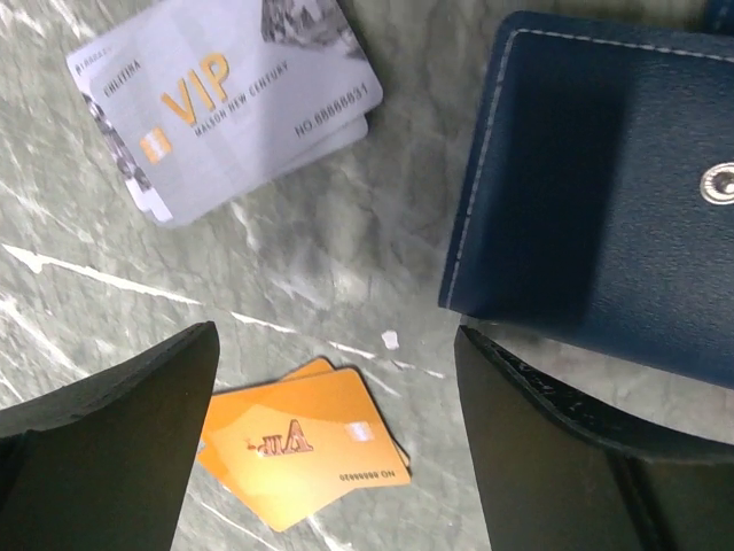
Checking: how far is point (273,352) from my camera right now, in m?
I'd estimate 0.187 m.
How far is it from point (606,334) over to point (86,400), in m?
0.114 m or so.
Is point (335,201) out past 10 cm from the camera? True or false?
true
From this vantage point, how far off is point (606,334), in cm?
That's 12.1 cm.
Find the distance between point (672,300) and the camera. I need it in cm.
About 11.4 cm.
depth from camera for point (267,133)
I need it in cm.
The depth is 14.4 cm.
